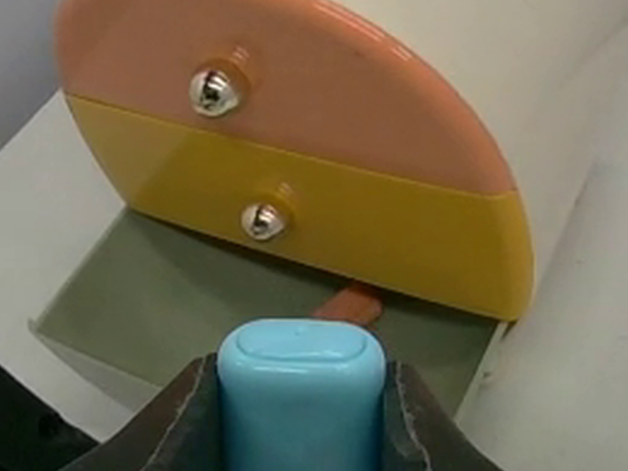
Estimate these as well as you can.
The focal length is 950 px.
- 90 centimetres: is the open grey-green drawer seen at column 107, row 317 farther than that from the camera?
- no
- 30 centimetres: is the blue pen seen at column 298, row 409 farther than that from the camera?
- no
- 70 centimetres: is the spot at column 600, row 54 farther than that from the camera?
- no
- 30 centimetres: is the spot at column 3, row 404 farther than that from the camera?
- no
